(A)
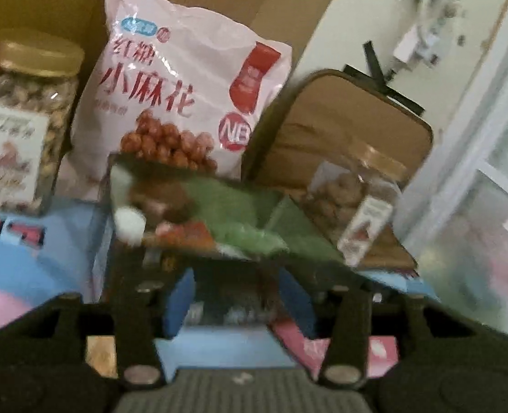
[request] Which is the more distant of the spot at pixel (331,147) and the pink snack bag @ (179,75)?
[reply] the spot at pixel (331,147)
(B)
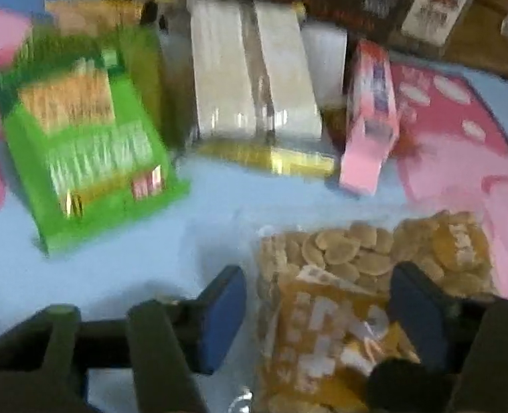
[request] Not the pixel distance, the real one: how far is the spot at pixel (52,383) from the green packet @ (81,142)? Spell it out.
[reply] thirteen centimetres
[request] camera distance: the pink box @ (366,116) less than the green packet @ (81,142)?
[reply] no
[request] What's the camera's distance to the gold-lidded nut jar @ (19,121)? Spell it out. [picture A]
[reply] twenty-one centimetres
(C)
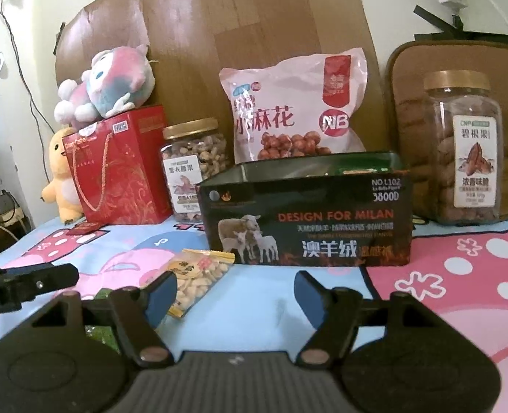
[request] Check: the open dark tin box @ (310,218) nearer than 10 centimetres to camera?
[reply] no
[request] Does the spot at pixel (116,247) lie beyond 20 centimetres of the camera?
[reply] yes
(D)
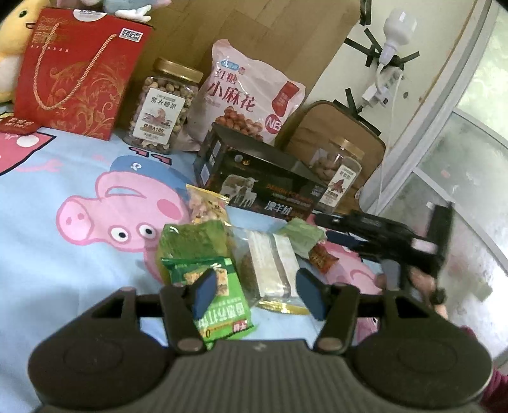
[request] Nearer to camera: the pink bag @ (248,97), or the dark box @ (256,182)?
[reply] the dark box
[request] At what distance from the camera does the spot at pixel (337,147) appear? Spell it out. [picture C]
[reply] thirty-five centimetres
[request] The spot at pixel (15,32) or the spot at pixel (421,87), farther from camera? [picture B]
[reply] the spot at pixel (421,87)
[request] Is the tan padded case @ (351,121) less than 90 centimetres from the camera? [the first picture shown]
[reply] yes
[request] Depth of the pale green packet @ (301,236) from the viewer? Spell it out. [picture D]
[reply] thirty-two centimetres
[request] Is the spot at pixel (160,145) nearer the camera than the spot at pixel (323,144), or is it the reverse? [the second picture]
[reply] the spot at pixel (160,145)
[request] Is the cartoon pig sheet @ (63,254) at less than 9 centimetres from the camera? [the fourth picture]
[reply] no
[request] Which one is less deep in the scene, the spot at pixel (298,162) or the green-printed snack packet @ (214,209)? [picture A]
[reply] the green-printed snack packet @ (214,209)
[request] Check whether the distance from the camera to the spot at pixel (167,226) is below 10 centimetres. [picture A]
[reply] no
